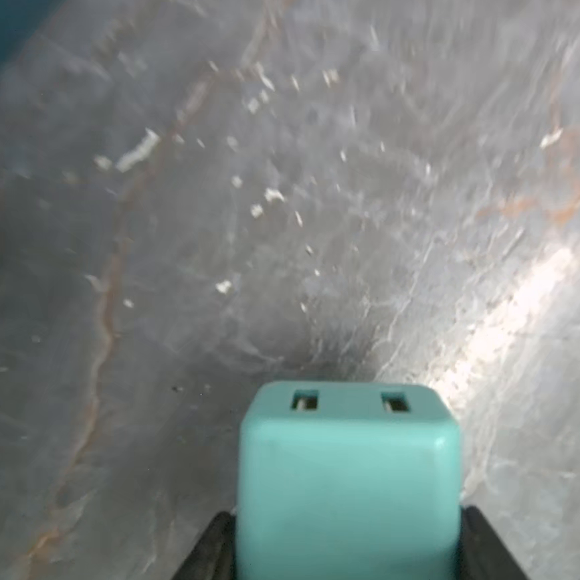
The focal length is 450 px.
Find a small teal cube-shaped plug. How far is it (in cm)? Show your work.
Pixel: (350, 479)
Opposite edges: (237, 525), (459, 529)
Span in the image = sqrt((459 - 237)^2 + (529 - 525)^2) = 222 px
Actual span ≈ 3.9 cm
Depth = focal length * actual span / span in the image = 450 * 3.9 / 222 = 7.9 cm
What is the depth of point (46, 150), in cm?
12.2
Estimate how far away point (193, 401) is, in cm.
12.5
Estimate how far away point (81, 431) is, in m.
0.123
